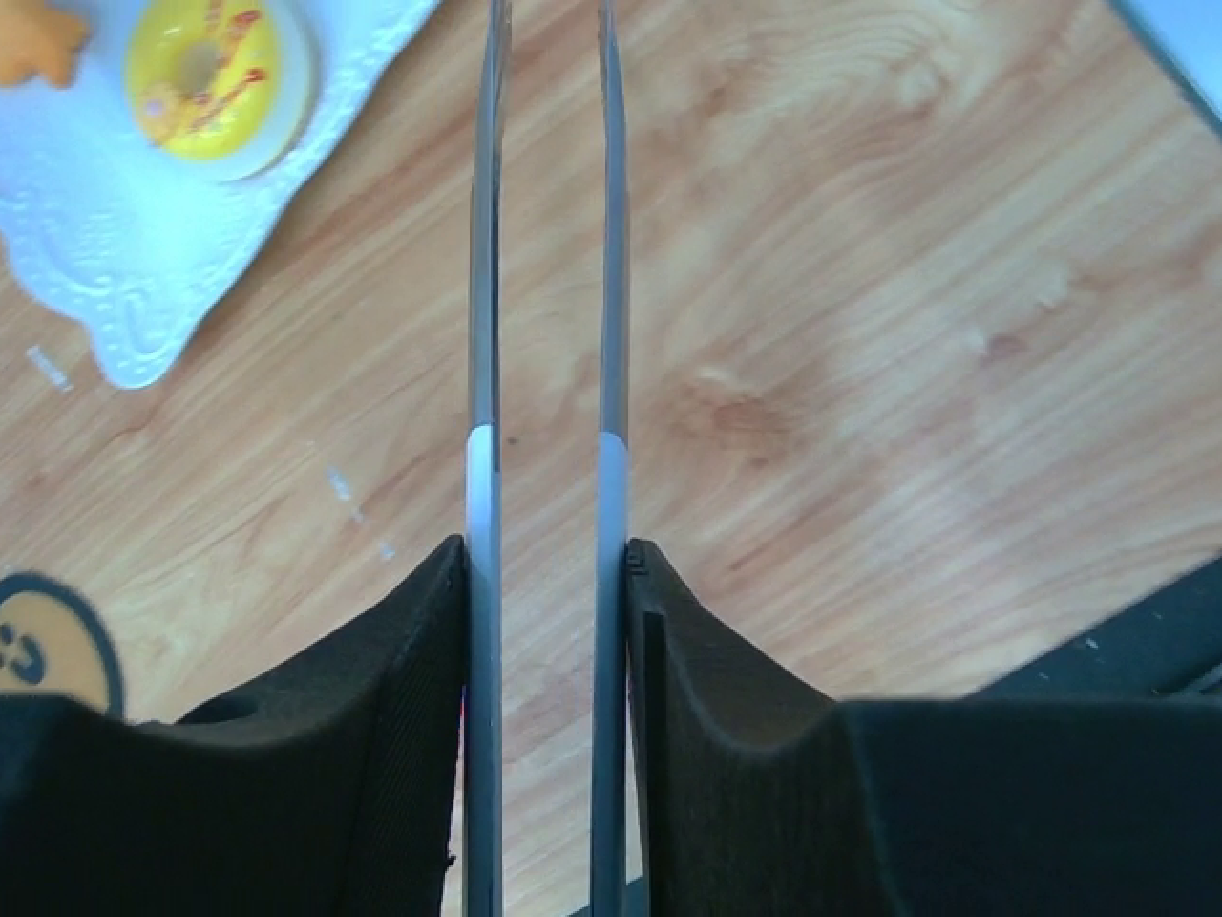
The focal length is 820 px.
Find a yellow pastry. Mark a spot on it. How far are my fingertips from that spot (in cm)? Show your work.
Where the fingertips would meet: at (553, 561), depth ≈ 14.9 cm
Yellow pastry: at (220, 52), depth ≈ 27.2 cm
Ahead = object depth − fingertip depth = 27.2 − 14.9 = 12.3 cm
Right of the fingertips ≈ -11.6 cm
Down from the fingertips ≈ -15.4 cm
Distance = √(ahead² + right² + down²) = √(12.3² + (-11.6)² + (-15.4)²) = 22.9 cm
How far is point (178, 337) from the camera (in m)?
0.30
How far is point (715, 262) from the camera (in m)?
0.27
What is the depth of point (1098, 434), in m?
0.24
